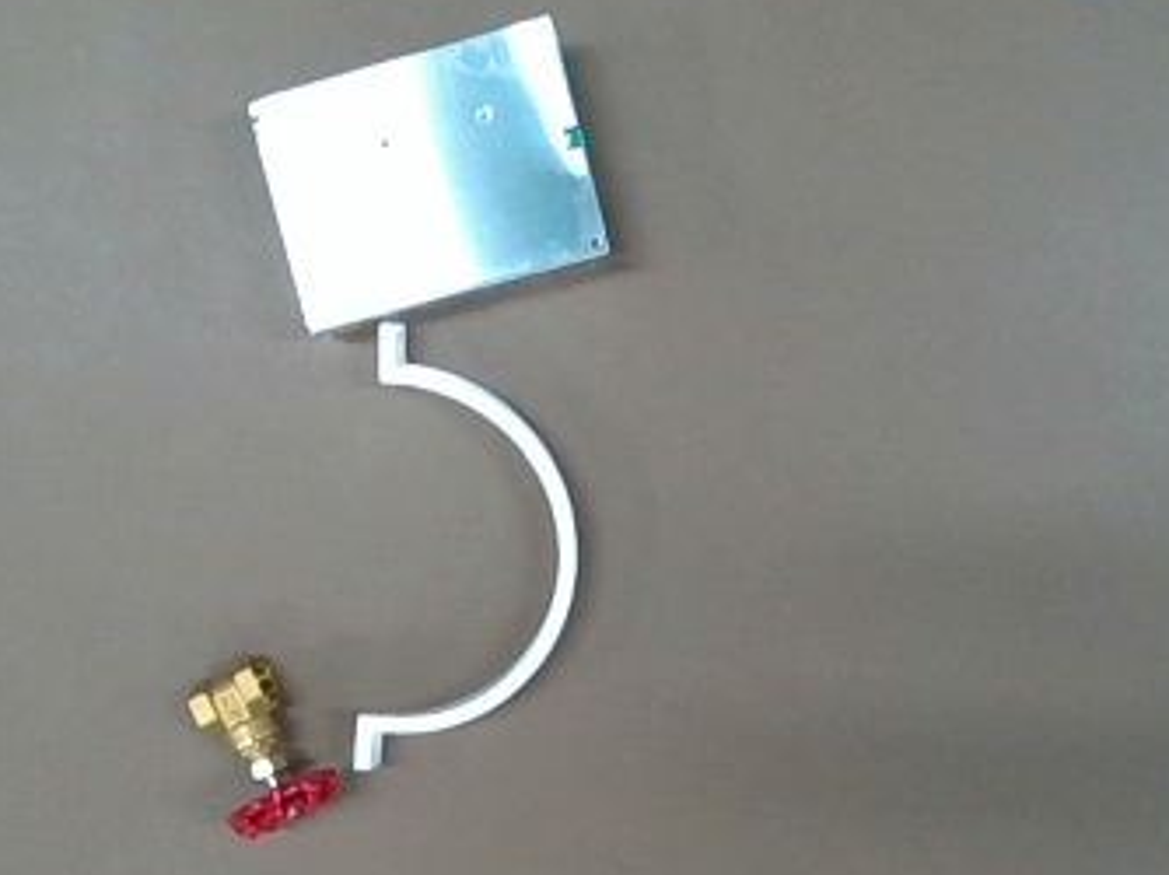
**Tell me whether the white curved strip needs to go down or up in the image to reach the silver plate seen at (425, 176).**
up

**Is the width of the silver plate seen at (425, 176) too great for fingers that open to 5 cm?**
yes

